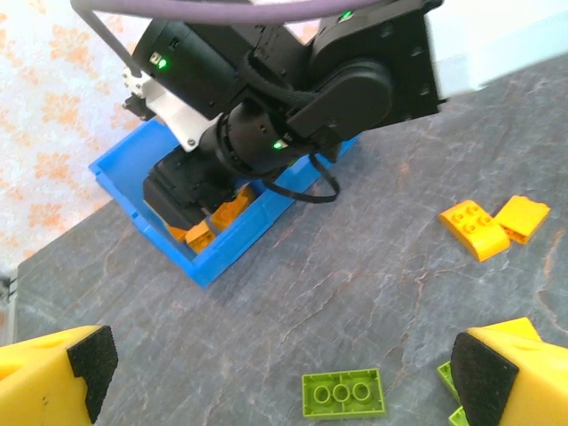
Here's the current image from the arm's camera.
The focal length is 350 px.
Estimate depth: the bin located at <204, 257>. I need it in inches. 14.8 inches from the camera.
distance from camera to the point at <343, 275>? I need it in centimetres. Approximately 36.7 centimetres.
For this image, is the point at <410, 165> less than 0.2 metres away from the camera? nope
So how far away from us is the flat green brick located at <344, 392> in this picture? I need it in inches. 11.1 inches.
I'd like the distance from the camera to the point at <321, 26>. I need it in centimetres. The depth is 18.5 centimetres.
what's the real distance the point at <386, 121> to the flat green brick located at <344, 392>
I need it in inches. Straight line: 8.5 inches.
